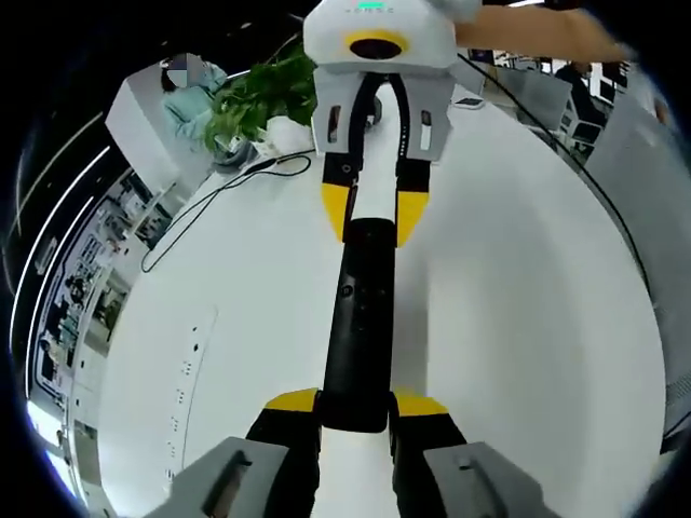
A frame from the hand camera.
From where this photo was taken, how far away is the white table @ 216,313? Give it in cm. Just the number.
26.8

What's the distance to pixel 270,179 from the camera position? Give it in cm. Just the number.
46.8

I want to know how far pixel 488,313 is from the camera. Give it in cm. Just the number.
17.3

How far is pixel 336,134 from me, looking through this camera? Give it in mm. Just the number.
132

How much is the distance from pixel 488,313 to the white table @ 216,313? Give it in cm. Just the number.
32.3

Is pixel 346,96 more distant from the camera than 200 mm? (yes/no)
no

